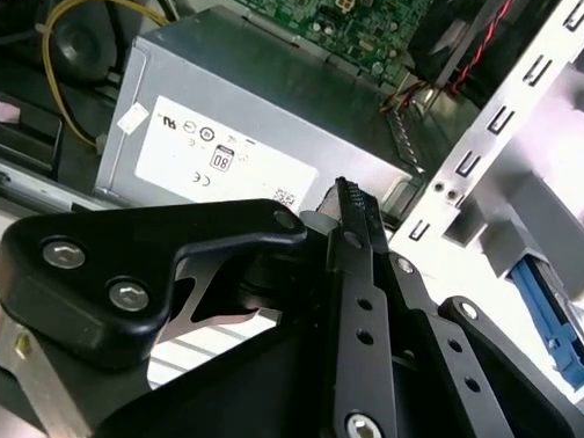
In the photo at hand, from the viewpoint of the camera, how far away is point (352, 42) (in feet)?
1.043

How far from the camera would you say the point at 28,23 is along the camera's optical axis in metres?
0.319

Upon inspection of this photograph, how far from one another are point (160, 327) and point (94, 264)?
0.016 meters

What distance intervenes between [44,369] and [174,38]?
174 mm

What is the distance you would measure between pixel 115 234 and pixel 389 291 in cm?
6.6

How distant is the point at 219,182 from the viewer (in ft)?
0.728

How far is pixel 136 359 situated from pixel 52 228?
0.093 feet

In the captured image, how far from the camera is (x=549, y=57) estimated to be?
0.548ft

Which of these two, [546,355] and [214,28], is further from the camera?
[546,355]

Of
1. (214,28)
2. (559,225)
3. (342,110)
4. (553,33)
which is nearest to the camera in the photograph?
(553,33)

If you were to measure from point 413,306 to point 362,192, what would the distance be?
6.4cm

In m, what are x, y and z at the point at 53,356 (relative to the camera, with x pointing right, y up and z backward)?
(-0.038, -0.022, -0.074)

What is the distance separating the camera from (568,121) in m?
0.340

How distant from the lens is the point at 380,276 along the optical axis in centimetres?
12.3

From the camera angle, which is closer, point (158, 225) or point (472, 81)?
point (158, 225)

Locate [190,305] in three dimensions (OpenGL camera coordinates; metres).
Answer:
(-0.022, -0.019, -0.100)

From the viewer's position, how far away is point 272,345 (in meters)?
0.084

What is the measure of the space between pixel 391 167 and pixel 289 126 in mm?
50

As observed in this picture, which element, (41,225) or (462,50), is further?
(462,50)

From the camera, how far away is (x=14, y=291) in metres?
0.075

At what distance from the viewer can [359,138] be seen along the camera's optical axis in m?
0.220

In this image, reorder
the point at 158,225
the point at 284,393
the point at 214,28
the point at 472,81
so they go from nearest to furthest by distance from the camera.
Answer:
the point at 284,393, the point at 158,225, the point at 472,81, the point at 214,28

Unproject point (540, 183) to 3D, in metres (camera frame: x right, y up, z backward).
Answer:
(0.194, 0.028, -0.348)
